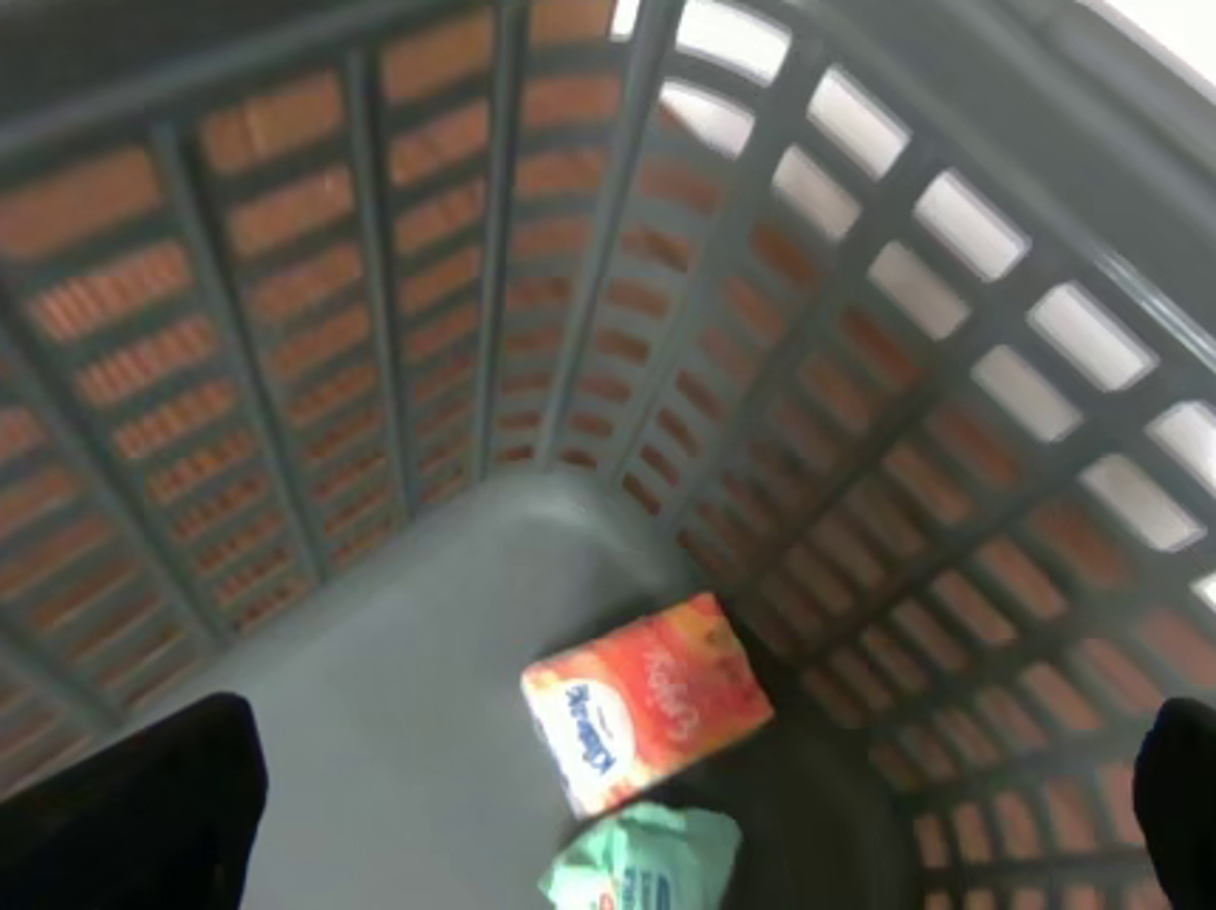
how long is the orange packet
I need it in cm. -> 7.6 cm
The orange packet width, in cm? -> 5.2 cm
I need the actual distance from the grey basket at x=971, y=340 to the orange packet at x=649, y=702, not the on-screen one. I need it in cm. -> 17.4 cm
